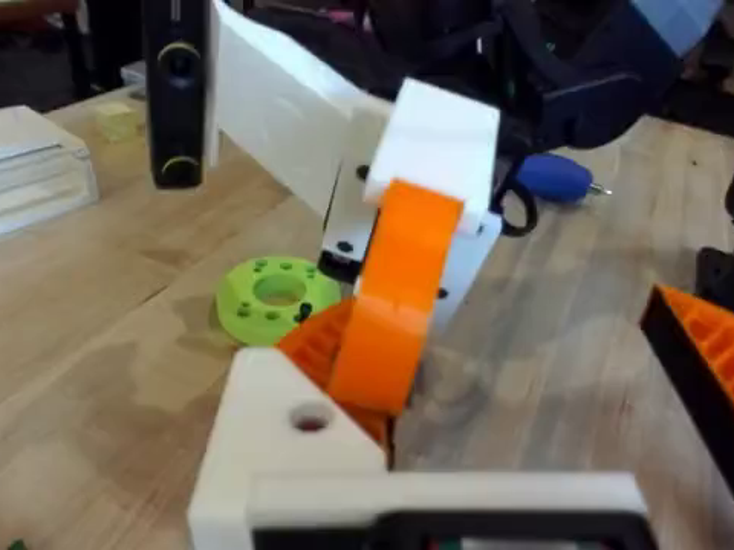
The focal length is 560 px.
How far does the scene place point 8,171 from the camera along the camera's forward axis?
462 mm

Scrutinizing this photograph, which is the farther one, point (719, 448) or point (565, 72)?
point (565, 72)

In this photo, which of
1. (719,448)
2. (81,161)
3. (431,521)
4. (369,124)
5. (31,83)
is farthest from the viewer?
(31,83)

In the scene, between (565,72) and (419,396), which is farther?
(419,396)

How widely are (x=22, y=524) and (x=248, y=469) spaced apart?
0.814ft

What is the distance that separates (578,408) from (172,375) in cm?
26.8

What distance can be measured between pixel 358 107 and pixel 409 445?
204 mm

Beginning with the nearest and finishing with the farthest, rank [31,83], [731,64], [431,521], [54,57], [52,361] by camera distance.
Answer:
[431,521], [52,361], [731,64], [31,83], [54,57]

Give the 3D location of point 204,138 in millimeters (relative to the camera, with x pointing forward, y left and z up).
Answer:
(296, 85, 72)

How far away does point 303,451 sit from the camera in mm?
100

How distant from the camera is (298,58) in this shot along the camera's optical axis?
0.783ft

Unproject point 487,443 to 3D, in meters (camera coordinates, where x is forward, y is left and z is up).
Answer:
(0.340, -0.074, -0.104)

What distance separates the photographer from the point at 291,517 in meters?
0.088

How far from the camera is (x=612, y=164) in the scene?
2.289ft

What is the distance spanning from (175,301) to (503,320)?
0.249 meters

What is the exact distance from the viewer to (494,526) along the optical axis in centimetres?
8.2

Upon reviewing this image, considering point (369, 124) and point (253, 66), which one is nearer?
point (369, 124)

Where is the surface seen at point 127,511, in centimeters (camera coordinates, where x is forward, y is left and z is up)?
(28.6, 12.1, -12.0)

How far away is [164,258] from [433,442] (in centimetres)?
25.9

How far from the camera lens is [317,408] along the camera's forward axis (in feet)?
0.369

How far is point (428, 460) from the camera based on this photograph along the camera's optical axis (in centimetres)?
32.6

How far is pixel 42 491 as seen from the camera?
0.290 metres

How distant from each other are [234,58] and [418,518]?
220 millimetres
